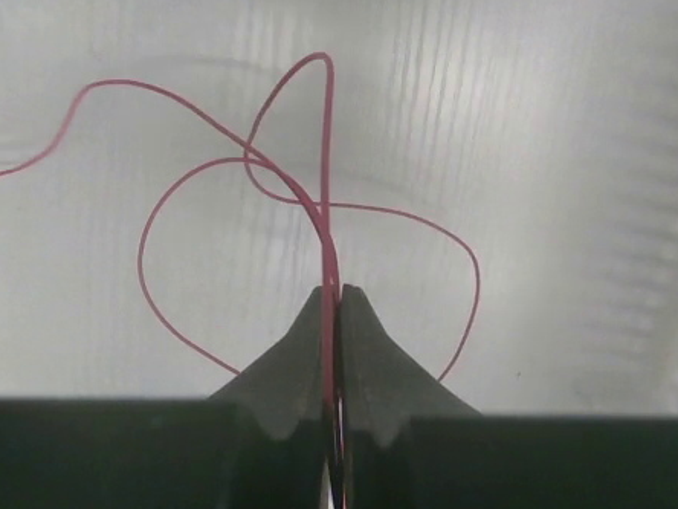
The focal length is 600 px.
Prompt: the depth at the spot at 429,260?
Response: 0.224 m

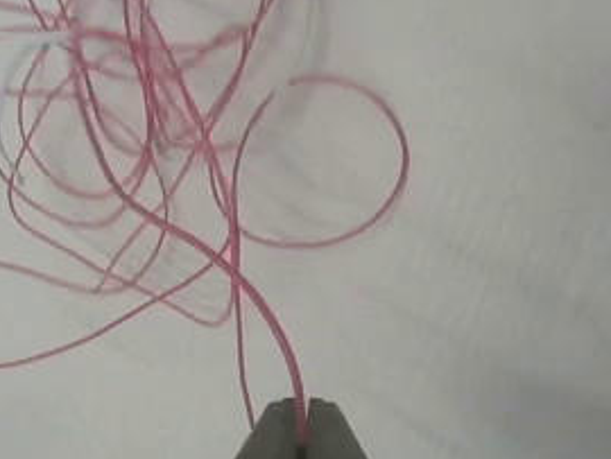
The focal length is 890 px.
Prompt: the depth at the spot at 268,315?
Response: 0.263 m

